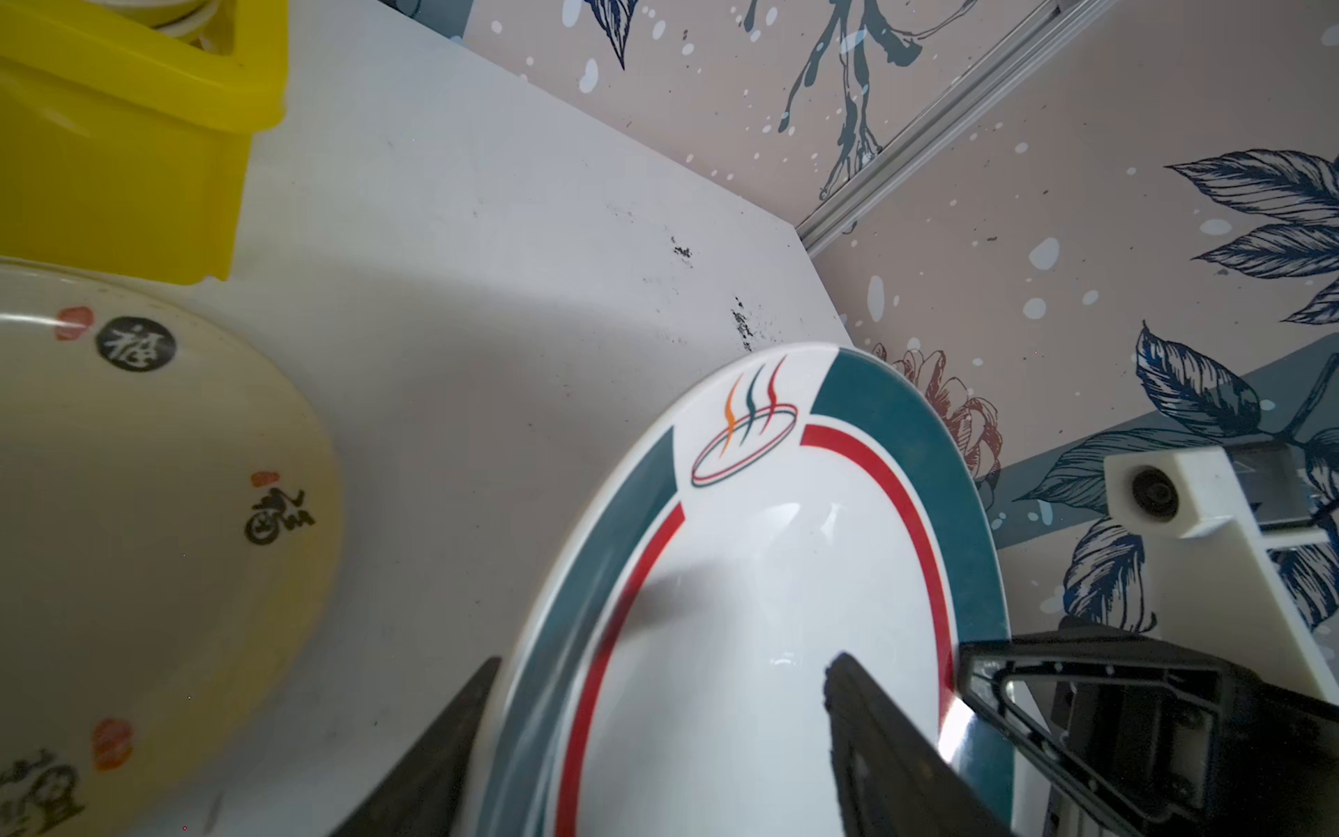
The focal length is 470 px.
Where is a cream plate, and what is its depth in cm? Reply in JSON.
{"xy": [169, 478], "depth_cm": 15.1}
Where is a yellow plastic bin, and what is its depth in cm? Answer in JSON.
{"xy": [132, 117], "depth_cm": 12.4}
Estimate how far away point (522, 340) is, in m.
0.277
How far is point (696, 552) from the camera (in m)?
0.118
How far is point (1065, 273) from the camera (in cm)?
55.8
